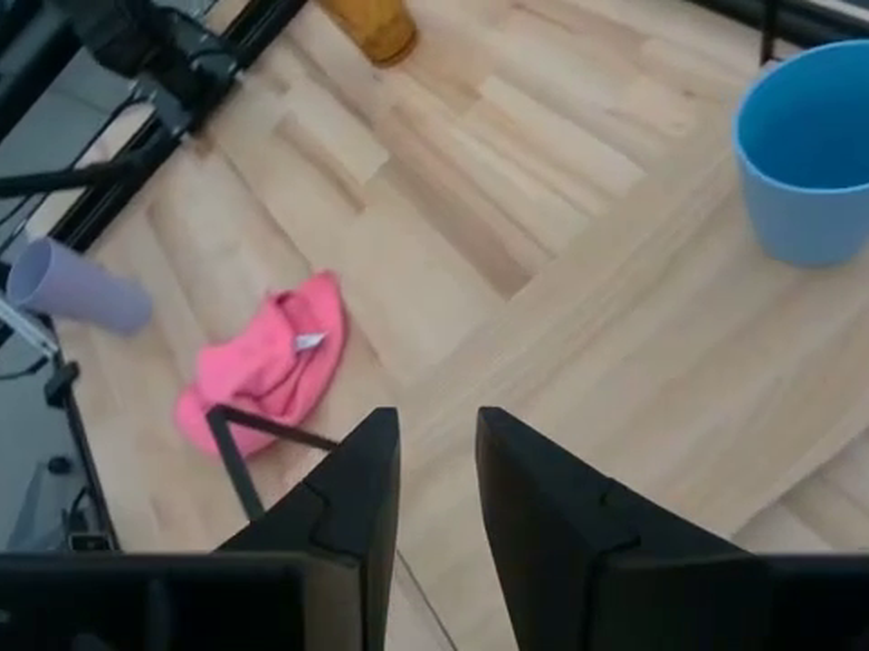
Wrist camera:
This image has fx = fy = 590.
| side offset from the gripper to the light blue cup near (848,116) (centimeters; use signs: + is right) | 21.8 |
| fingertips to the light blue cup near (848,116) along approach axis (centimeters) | 21.4 |
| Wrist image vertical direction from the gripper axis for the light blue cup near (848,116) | up |
